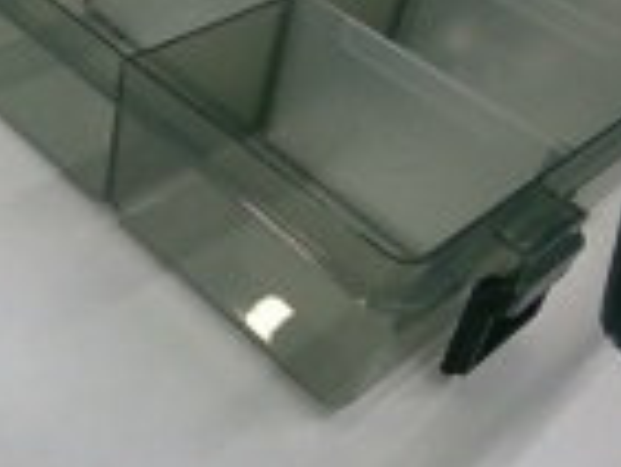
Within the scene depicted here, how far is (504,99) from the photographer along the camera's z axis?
23.7 cm

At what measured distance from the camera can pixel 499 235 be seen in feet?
0.545

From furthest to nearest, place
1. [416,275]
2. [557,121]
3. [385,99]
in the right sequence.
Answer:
[557,121], [385,99], [416,275]

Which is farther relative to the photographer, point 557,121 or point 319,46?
point 557,121

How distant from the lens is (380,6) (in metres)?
0.233

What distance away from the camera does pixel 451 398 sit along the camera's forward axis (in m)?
0.190

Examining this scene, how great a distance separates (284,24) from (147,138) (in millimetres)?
44

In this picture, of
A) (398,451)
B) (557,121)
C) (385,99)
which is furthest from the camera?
(557,121)

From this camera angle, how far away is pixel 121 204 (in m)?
0.193

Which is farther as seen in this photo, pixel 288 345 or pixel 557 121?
pixel 557 121

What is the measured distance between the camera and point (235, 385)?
178 millimetres

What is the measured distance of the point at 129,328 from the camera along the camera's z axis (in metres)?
0.180

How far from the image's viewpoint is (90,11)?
24.5 centimetres

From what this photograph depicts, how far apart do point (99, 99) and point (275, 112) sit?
49mm

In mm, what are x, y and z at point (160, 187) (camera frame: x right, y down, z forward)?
(-29, -9, 182)

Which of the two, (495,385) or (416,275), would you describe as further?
(495,385)

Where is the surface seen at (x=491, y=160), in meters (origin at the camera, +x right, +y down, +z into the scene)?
(0.033, -0.014, 0.189)

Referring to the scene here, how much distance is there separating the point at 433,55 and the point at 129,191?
0.093 meters

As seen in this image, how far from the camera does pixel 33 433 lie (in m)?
0.159

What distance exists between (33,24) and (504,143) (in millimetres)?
92

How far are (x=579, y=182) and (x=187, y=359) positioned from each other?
79 mm

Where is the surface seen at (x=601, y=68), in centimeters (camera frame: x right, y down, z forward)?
(6.2, -3.6, 22.1)

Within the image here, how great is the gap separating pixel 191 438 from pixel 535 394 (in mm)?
70
